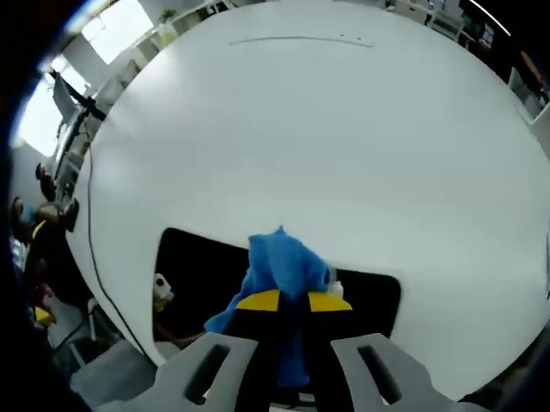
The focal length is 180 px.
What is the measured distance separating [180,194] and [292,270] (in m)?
0.140

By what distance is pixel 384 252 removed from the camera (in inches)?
5.00

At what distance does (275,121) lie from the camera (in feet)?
0.560

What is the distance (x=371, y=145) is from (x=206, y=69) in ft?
1.006

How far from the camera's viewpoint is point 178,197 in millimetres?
165

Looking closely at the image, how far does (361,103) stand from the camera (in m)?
0.164

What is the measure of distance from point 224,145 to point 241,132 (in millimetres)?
22

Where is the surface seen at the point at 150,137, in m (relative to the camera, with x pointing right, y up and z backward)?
(-0.204, 0.110, -0.203)

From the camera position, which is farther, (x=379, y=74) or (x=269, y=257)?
(x=379, y=74)

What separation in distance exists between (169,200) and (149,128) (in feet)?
0.536

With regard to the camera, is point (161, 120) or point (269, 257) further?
point (161, 120)

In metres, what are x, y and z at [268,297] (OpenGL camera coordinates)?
(-0.009, -0.049, -0.093)

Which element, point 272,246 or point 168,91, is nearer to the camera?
point 272,246

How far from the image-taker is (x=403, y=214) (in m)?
0.132

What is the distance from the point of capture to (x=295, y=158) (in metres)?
0.157

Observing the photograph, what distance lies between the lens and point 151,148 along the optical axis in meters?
0.195

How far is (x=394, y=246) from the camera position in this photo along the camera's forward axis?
127 millimetres

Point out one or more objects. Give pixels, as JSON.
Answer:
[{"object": "dark rectangular mirror", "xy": [206, 275]}]
